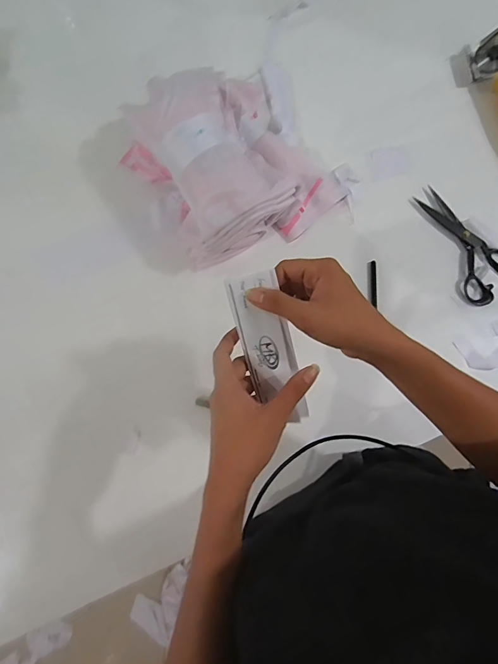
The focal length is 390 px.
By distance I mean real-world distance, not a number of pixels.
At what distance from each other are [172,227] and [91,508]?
0.438 m

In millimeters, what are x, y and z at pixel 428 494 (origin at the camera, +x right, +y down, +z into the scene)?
(156, 141, 342)

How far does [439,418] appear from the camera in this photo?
38.6cm

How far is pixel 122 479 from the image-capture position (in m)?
0.574

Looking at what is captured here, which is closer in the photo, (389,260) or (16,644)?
(389,260)

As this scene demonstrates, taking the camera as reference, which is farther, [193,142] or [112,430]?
[112,430]

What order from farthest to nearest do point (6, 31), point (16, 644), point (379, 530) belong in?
1. point (16, 644)
2. point (6, 31)
3. point (379, 530)

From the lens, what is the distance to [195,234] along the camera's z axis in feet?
1.877

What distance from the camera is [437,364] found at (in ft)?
1.190

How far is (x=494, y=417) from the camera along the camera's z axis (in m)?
0.357

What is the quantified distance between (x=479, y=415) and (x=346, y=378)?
250 mm

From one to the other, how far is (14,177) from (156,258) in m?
0.309

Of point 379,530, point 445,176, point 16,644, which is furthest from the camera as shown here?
point 16,644

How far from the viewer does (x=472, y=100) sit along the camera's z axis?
2.323ft

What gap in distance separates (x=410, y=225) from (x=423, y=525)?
47.8 cm

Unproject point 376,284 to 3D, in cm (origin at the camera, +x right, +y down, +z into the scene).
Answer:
(20.6, -7.7, 63.2)

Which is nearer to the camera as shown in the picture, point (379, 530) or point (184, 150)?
point (379, 530)

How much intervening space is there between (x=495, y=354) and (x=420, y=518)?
37.2cm

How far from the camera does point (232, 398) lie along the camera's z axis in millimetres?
364

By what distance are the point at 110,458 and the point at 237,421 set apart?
313 mm

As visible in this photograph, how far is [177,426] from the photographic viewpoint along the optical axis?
0.591 metres

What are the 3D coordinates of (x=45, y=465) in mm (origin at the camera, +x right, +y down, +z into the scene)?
(-300, 196, 579)

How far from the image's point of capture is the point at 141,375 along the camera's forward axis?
606 mm
